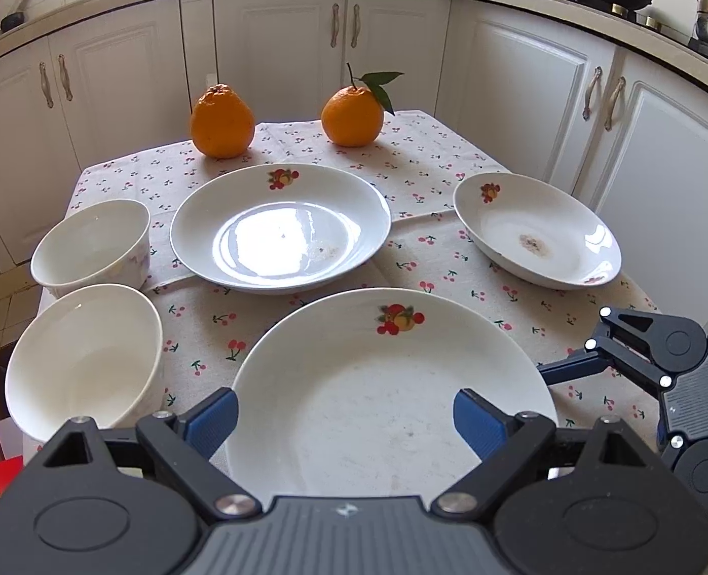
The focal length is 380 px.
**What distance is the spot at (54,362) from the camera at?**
0.185 m

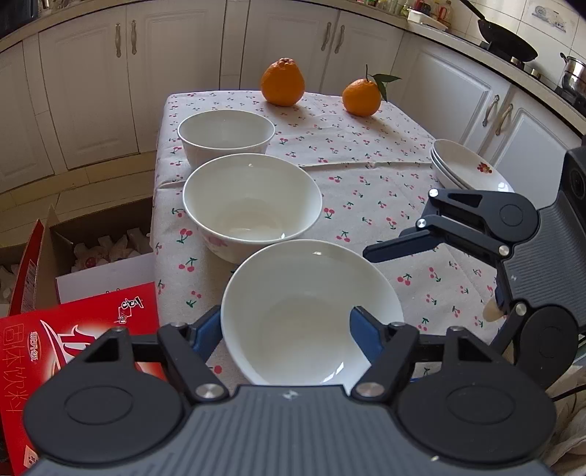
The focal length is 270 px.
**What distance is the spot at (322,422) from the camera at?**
0.047 m

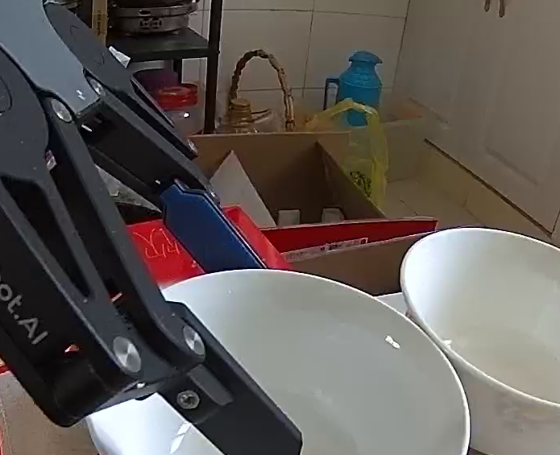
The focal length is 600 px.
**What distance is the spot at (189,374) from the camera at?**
0.120 m

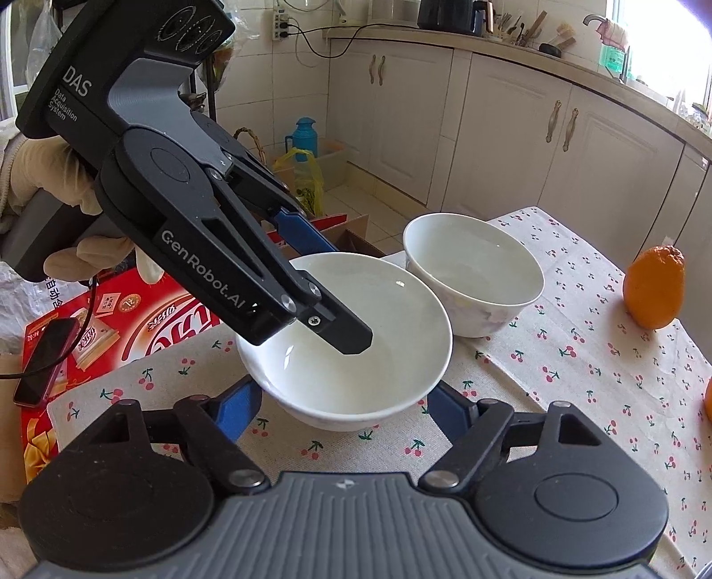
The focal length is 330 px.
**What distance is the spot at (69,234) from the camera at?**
0.121 m

